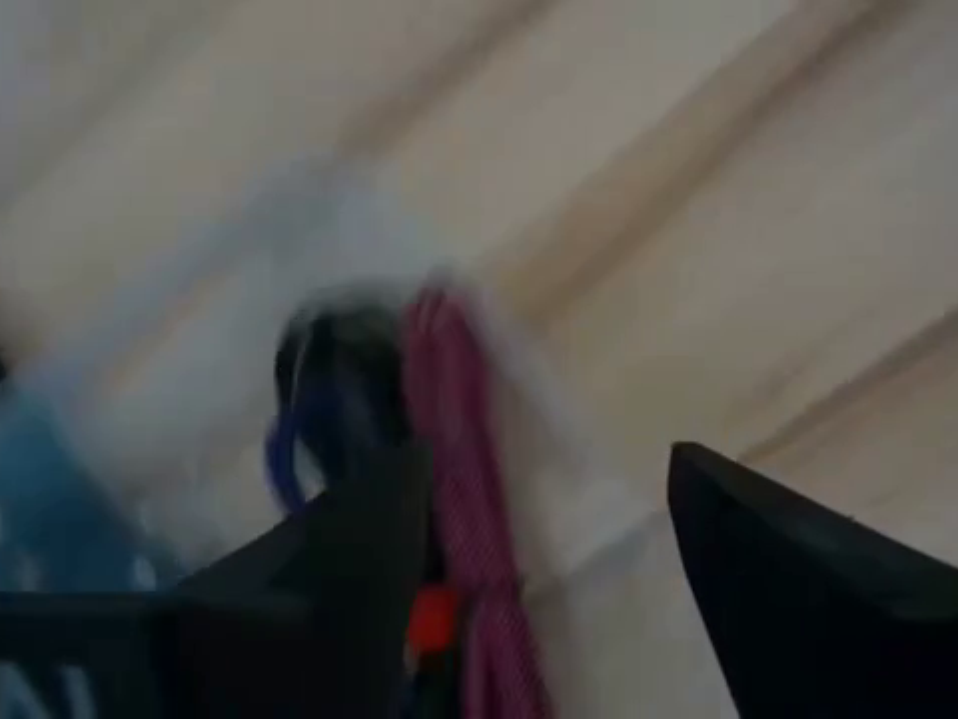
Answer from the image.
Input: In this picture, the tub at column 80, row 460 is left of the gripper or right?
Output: left
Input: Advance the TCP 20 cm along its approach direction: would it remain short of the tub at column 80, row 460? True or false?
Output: false
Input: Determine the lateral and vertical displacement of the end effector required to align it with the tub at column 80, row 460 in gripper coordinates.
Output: left 15.7 cm; down 5.1 cm
